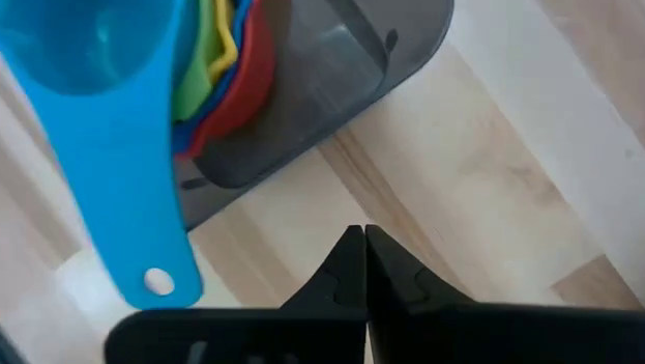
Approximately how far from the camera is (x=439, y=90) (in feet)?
0.548

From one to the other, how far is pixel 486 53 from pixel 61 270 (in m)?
0.271

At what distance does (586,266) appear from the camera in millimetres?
165

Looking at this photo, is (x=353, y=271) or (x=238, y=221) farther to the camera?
(x=238, y=221)

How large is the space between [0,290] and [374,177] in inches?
9.61

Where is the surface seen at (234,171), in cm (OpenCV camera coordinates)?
(-4.8, -0.6, 18.5)

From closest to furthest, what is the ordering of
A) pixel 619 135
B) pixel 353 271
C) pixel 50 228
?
pixel 353 271 → pixel 619 135 → pixel 50 228

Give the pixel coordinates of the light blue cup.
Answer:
(107, 119)

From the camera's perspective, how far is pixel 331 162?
0.178 metres

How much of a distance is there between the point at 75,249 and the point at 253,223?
11.4 centimetres

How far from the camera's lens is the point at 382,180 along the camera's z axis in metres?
0.175

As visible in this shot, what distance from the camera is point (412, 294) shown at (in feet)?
0.206

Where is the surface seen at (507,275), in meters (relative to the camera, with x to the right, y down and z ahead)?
(0.096, 0.048, 0.170)

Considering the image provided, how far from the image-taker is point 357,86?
0.172 meters

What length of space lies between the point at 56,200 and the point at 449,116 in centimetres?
23.1

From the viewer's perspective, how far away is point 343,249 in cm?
8.5

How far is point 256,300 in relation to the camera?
191 mm
